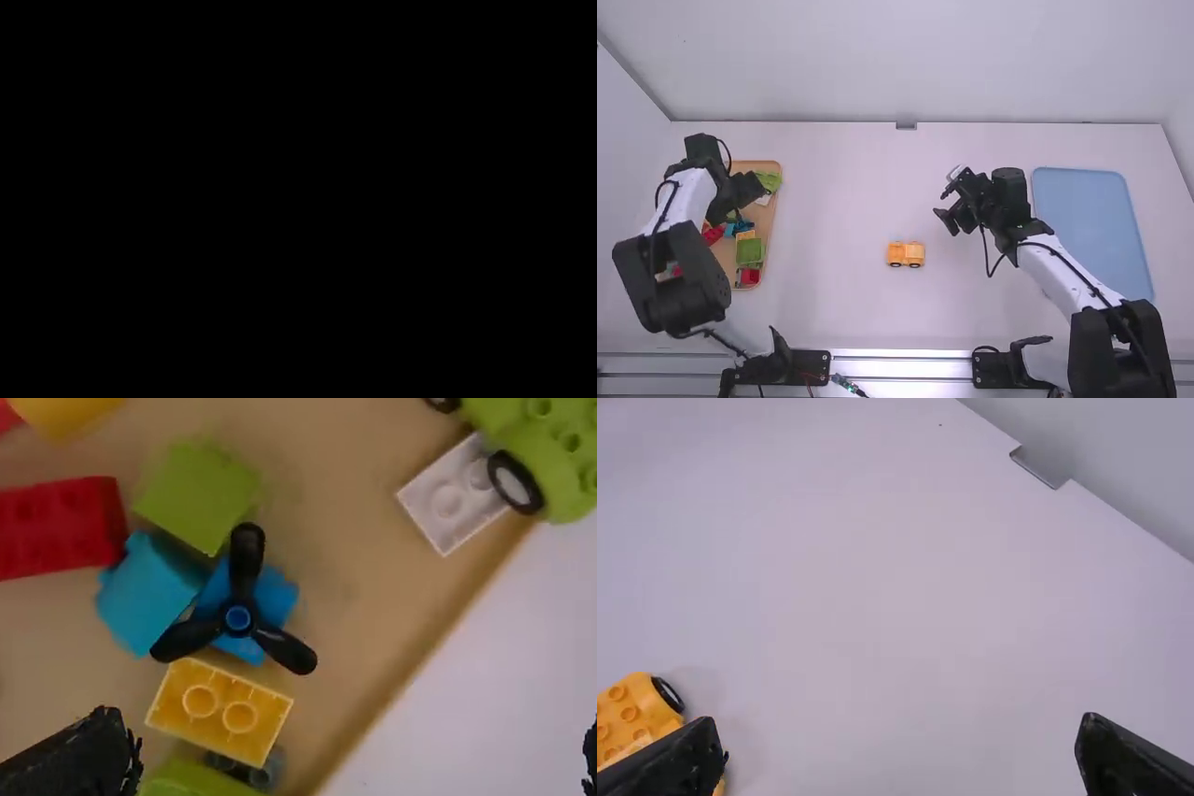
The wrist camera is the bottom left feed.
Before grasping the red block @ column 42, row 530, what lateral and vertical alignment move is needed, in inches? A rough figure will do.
Roughly 4 inches to the left and 0 inches up.
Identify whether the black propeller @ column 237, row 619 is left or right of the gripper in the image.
Looks like left.
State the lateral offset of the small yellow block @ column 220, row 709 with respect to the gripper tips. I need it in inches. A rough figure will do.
Best guess: 2 inches to the left.
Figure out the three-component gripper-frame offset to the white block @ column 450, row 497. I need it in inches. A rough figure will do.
Approximately 2 inches to the right, 1 inch up and 4 inches forward.
